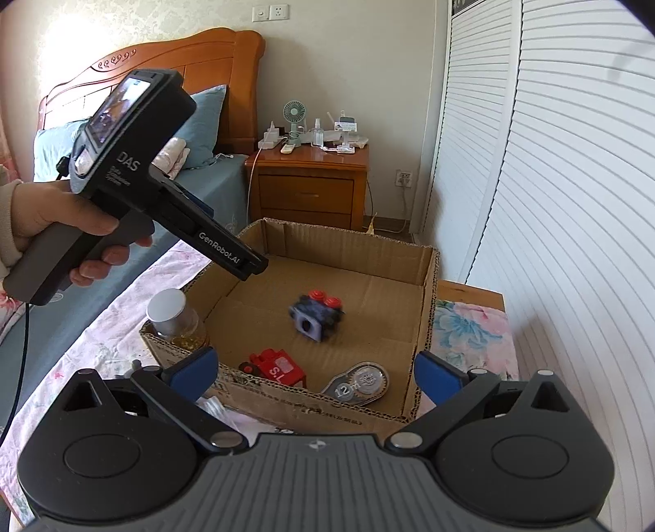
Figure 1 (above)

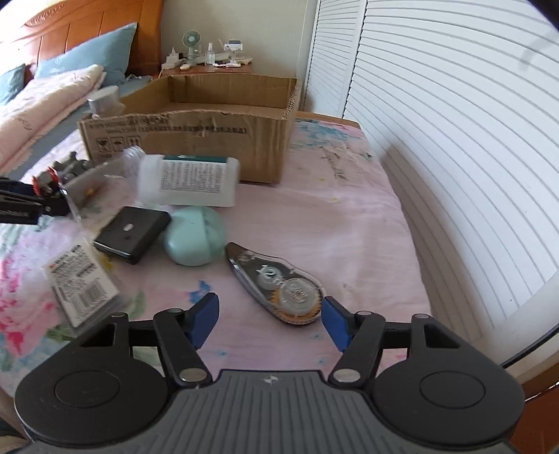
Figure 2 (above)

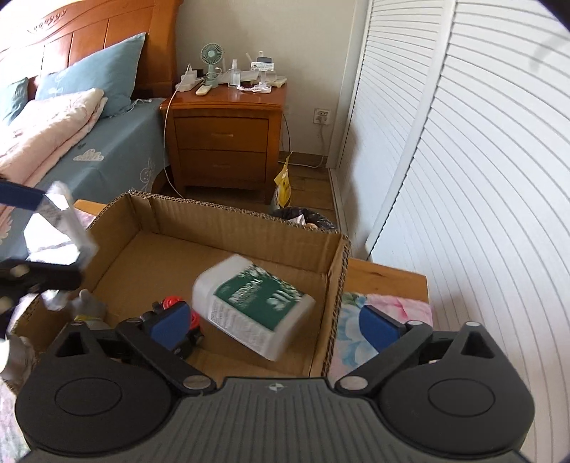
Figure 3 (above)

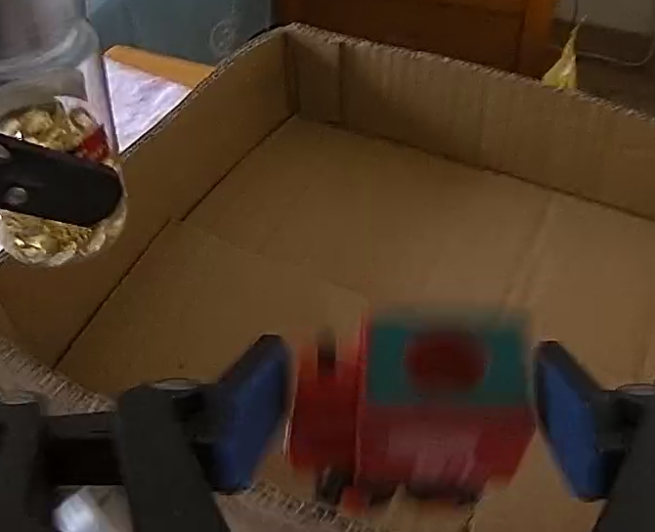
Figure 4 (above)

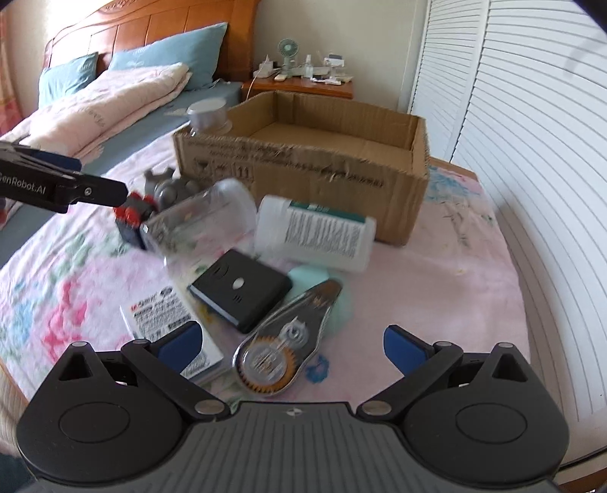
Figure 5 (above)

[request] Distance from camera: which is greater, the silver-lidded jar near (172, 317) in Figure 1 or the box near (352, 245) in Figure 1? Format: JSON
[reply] {"value": "box"}
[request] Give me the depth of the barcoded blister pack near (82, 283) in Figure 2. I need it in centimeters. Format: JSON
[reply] {"value_cm": 16.1}
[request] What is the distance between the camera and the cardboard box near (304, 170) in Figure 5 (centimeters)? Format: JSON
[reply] {"value_cm": 23.5}
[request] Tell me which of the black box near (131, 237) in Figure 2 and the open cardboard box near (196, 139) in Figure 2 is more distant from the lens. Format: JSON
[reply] {"value": "open cardboard box"}
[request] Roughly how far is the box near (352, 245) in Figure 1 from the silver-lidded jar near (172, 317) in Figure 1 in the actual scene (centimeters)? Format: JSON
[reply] {"value_cm": 25.4}
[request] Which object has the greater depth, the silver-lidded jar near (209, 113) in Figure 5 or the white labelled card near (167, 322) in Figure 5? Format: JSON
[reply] {"value": "silver-lidded jar"}
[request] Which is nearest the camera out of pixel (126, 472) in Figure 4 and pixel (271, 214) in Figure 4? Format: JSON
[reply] {"value": "pixel (126, 472) in Figure 4"}
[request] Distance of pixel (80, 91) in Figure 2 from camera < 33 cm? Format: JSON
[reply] {"value": false}
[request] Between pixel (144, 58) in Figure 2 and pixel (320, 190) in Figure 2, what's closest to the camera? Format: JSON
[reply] {"value": "pixel (320, 190) in Figure 2"}
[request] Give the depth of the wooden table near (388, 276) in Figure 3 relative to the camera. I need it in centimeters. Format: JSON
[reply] {"value_cm": 30.0}
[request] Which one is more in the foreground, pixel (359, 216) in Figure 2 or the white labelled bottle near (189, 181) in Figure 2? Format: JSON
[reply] {"value": "white labelled bottle near (189, 181) in Figure 2"}
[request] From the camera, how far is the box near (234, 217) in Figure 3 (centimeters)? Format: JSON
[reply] {"value_cm": 25.8}
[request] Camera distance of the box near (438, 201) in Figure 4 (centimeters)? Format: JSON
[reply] {"value_cm": 38.2}
